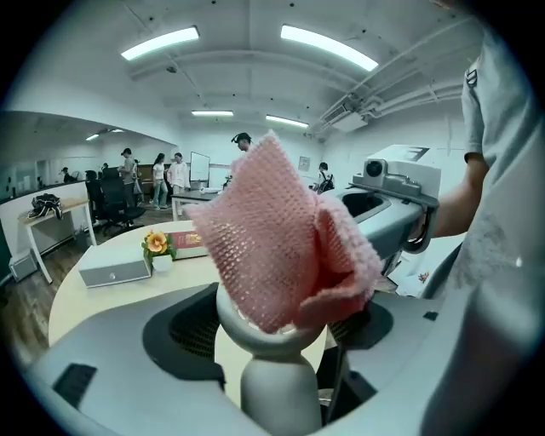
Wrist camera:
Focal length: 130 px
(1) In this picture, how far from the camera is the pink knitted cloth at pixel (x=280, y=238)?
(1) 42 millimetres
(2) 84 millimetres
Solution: (1) 42 millimetres
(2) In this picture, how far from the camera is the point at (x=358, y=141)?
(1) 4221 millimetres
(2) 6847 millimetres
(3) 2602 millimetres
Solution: (3) 2602 millimetres
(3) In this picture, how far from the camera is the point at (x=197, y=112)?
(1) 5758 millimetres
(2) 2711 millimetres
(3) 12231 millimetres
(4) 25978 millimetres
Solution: (2) 2711 millimetres
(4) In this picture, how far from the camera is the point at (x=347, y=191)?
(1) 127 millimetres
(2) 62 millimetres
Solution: (1) 127 millimetres
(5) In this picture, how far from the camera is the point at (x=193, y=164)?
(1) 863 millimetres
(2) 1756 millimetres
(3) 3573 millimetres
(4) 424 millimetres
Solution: (3) 3573 millimetres
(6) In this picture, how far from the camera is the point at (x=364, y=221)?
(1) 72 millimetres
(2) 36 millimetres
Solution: (1) 72 millimetres
